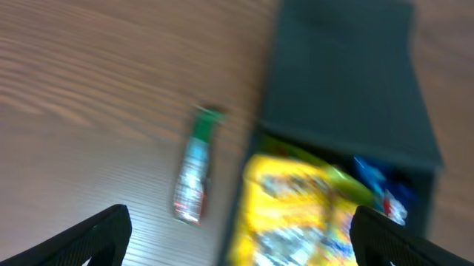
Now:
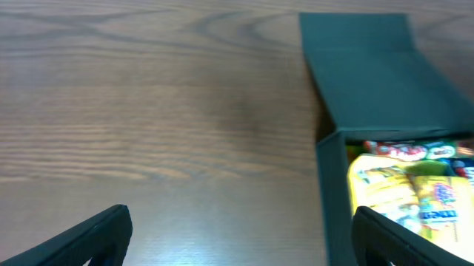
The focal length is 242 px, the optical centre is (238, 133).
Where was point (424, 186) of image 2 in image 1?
[336, 210]
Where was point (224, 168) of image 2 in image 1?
[134, 127]
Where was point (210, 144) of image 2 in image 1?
[126, 95]
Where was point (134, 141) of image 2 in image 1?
[37, 67]
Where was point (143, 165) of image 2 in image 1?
[41, 98]
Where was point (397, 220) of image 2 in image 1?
[293, 238]
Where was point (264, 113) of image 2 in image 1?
[200, 76]
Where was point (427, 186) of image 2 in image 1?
[339, 212]
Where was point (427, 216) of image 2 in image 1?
[326, 242]
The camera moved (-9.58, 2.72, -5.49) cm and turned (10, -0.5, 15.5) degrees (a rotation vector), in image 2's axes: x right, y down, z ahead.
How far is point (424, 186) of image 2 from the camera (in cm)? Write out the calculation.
Same point in image 1: (336, 210)
Lens distortion: small
Without the rotation = (336, 210) rotated by (-10, 0.5, -15.5) degrees = (369, 227)
Disparity in x = 369 - 424 = -55 px
Pixels from centre = 369 - 238 = 131 px
Depth = (focal length × move right - pixels from centre × move ahead) / disparity = (242 × (-9.58) - 131 × (-5.49)) / (-55) = (-2318.36 - (-719.19)) / (-55) = -1599.17 / (-55) = 29.1 cm
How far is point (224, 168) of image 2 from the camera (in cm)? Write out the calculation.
Same point in image 1: (134, 127)
Lens distortion: small
Without the rotation = (134, 127) rotated by (-10, 0.5, -15.5) degrees = (142, 197)
Disparity in x = 142 - 224 = -82 px
Pixels from centre = 142 - 238 = -96 px
Depth = (focal length × move right - pixels from centre × move ahead) / disparity = (242 × (-9.58) - (-96) × (-5.49)) / (-82) = (-2318.36 - 527.04) / (-82) = -2845.4 / (-82) = 34.7 cm
